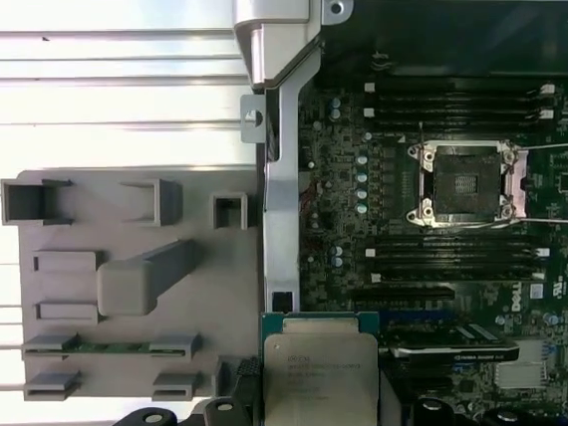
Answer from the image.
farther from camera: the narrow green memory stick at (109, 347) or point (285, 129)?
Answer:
narrow green memory stick at (109, 347)
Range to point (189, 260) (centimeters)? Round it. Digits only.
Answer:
35
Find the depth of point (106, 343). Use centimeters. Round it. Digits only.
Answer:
36
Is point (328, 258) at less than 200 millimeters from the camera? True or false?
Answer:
False.
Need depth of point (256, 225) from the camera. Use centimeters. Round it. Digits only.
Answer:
35
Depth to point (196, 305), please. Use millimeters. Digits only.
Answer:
358
